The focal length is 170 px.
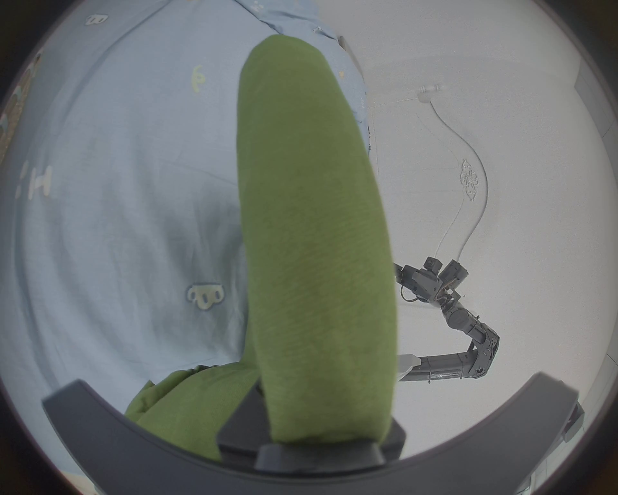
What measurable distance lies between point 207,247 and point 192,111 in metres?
0.176

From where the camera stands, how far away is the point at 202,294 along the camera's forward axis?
0.592ft

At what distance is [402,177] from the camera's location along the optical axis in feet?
2.687

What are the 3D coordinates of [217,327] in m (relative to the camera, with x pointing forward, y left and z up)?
(0.193, 0.123, -0.107)

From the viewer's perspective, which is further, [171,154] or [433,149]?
[433,149]

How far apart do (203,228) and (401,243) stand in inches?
35.20

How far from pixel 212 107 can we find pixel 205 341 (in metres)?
0.315

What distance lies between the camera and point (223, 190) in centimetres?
20.1

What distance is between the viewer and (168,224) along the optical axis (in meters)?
0.145

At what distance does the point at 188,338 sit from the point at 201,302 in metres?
0.048

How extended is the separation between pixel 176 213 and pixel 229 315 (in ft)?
0.487

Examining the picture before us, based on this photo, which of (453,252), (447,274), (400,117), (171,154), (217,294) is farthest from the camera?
(400,117)

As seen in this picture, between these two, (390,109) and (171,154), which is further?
(390,109)

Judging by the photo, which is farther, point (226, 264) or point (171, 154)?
point (226, 264)

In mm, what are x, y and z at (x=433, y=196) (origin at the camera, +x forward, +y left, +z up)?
(727, -653, 268)

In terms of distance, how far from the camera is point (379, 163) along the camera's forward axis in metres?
0.895

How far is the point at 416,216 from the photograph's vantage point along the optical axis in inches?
30.60

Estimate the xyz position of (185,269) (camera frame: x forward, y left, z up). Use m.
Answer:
(0.164, 0.140, -0.025)

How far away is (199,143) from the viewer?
16.3 cm

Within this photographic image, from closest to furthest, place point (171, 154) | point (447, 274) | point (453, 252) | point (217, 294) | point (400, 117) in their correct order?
point (171, 154) → point (217, 294) → point (447, 274) → point (453, 252) → point (400, 117)

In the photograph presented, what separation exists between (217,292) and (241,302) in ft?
0.138

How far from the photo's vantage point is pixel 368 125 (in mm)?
913

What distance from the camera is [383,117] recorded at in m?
0.867
